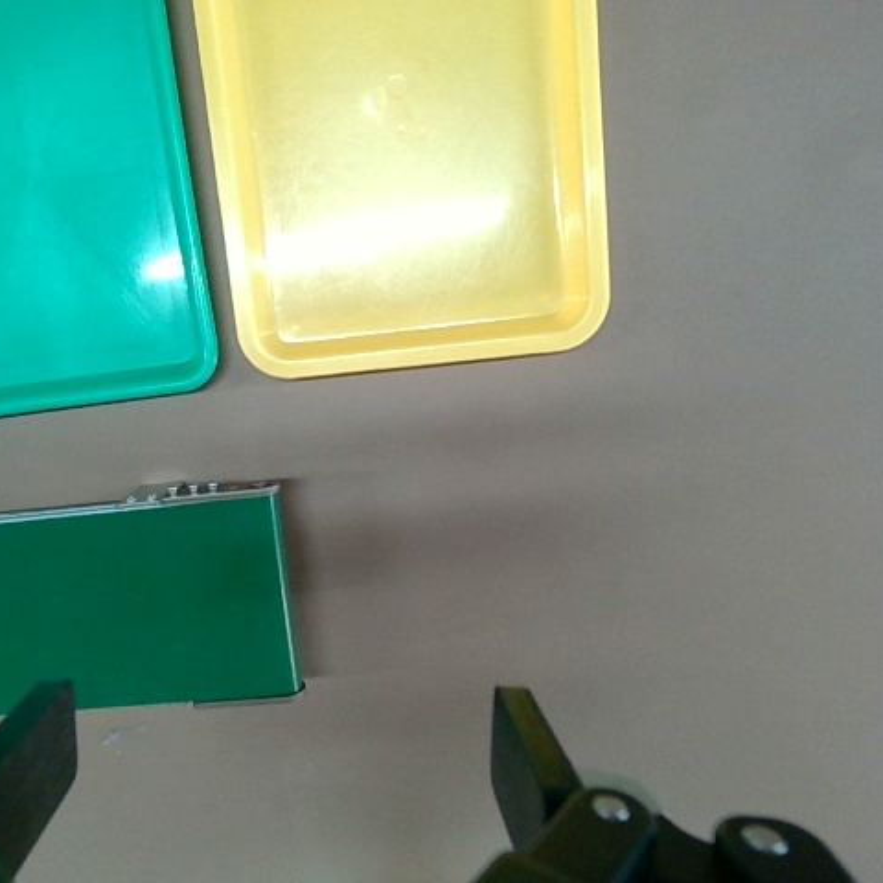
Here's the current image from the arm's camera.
How far forward of the tool tip is the yellow tray at <409, 146>, along the tool axis in cm? Write numbers in words.
Answer: thirty-seven centimetres
The yellow tray at <409, 146>: lateral and vertical shift needed to align the TCP in cm? Write numbers in words.
Answer: seven centimetres right; twenty-three centimetres up
